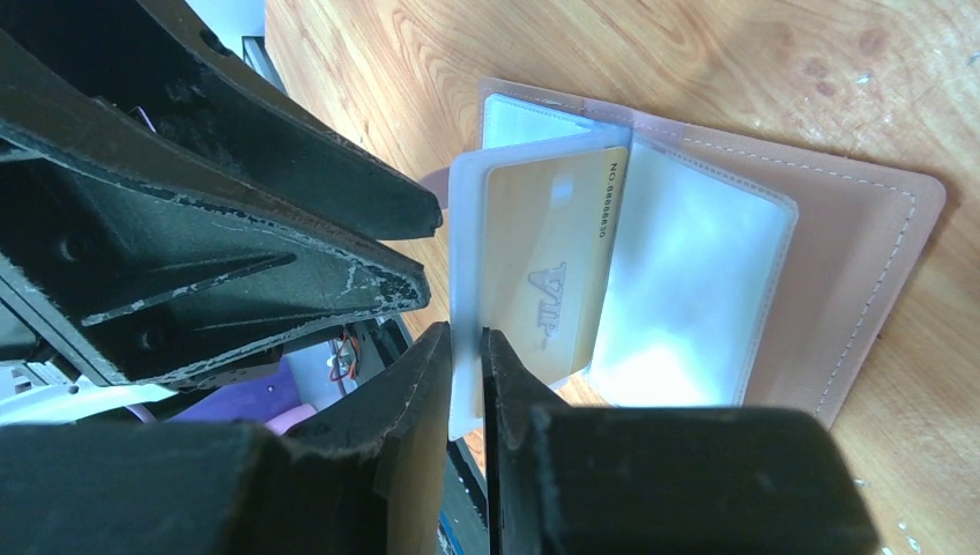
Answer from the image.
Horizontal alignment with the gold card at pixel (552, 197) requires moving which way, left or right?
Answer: Right
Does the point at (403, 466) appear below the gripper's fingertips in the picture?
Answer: Yes
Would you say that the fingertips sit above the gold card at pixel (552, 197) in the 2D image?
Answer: No
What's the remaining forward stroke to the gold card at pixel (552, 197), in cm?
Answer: 2.5 centimeters
